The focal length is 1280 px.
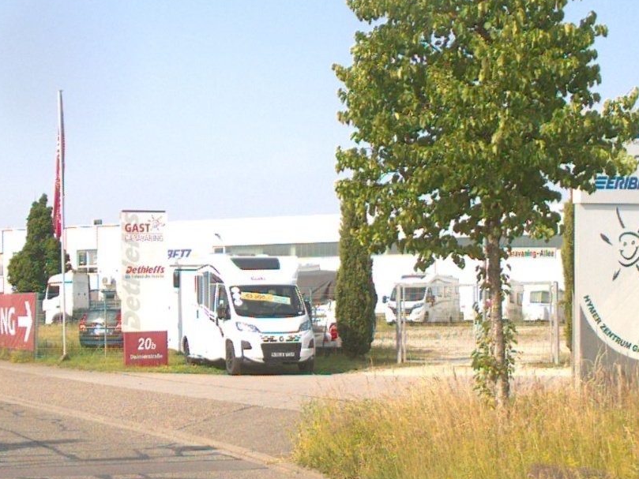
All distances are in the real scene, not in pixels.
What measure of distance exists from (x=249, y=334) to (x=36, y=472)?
16.9 meters

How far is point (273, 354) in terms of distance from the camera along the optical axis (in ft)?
96.5

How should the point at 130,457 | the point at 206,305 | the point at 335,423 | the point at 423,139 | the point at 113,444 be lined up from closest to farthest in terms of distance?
the point at 423,139 → the point at 335,423 → the point at 130,457 → the point at 113,444 → the point at 206,305

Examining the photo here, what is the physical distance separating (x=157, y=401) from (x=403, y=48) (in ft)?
39.8

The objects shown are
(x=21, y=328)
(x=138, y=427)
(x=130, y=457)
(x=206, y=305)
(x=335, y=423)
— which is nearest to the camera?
(x=335, y=423)

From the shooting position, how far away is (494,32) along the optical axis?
10816 millimetres

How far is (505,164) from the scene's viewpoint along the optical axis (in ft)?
36.2

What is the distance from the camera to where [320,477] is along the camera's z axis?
40.6ft

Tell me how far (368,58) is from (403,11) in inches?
19.8

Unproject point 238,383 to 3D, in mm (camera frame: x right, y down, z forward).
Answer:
(-1675, 2860, 26401)

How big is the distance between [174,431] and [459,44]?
24.5 ft

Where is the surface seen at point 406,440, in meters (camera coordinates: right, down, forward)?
(0.76, 1.68, 11.15)

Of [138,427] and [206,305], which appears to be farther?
[206,305]

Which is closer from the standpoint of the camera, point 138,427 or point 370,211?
point 370,211

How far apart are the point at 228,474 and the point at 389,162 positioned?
10.8 feet

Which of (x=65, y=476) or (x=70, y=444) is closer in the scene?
(x=65, y=476)

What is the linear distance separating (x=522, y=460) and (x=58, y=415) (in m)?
13.2

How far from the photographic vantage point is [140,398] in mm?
23490

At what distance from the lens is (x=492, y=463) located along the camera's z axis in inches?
376

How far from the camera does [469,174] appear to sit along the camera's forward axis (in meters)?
11.0

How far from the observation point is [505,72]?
35.0ft

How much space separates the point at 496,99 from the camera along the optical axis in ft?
36.3

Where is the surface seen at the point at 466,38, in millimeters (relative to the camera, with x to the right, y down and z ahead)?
(1315, -1722, 11664)
